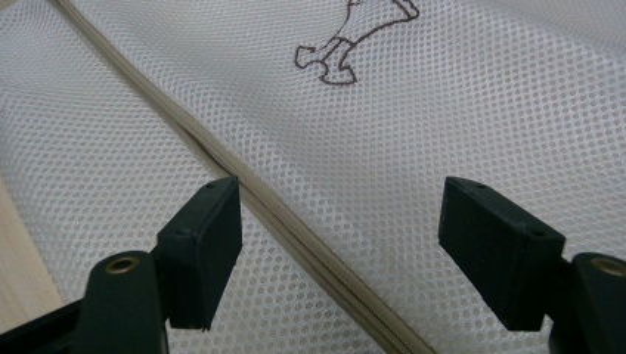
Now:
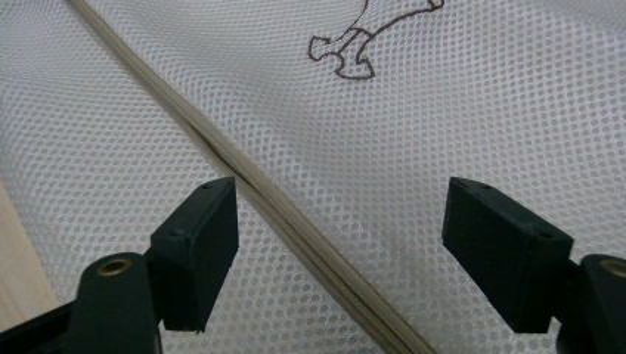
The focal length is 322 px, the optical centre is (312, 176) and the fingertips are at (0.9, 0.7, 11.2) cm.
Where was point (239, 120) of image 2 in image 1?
[229, 123]
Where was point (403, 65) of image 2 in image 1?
[383, 71]
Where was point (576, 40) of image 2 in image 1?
[539, 46]
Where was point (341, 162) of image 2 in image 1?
[326, 161]
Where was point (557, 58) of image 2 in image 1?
[523, 62]
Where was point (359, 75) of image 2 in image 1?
[342, 81]
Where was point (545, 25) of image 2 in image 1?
[511, 33]
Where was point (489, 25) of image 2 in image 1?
[461, 33]
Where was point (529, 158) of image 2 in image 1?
[509, 159]
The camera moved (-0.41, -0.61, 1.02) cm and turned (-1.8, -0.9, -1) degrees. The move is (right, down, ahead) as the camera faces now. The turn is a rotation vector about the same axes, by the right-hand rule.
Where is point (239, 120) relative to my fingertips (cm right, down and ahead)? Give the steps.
Match in image 1: (229, 123)
Lens distortion: small
Corrected for the turn = (229, 123) rotated by (1.8, 0.9, 1) degrees = (235, 111)
Parallax in y = 111 − 120 = -9 px, too small to triangulate
Estimated depth ≈ 15.7 cm
Right of the camera = (x − centre x) × depth ÷ focal length = (239 − 312) × 15.7 ÷ 322 = -3.6 cm
Down from the camera = (y − centre y) × depth ÷ focal length = (120 − 176) × 15.7 ÷ 322 = -2.7 cm
Offset = (right, down, depth) − fingertips = (-3.6, -2.7, 15.7) − (0.9, 0.7, 11.2) = (-4.5, -3.4, 4.5) cm
Would closing now pinch that exact spot? no
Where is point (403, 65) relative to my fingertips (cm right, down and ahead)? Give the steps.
Match in image 1: (383, 71)
Lens distortion: small
Corrected for the turn = (383, 71) rotated by (1.8, 0.9, 1) degrees = (391, 61)
Parallax in x = 391 − 403 = -12 px
Pixels from centre = 391 − 312 = 79 px
Depth = (focal length × move right − pixels from centre × move ahead) ÷ parallax = (322 × (-0.41) − 79 × 1.02) ÷ (-12) = (-132.02 − 80.58) ÷ (-12) = -212.6 ÷ (-12) = 17.7 cm
Right of the camera = (x − centre x) × depth ÷ focal length = (403 − 312) × 17.7 ÷ 322 = 5.0 cm
Down from the camera = (y − centre y) × depth ÷ focal length = (65 − 176) × 17.7 ÷ 322 = -6.1 cm
Offset = (right, down, depth) − fingertips = (5.0, -6.1, 17.7) − (0.9, 0.7, 11.2) = (4.1, -6.8, 6.5) cm
Would closing now pinch that exact spot? no
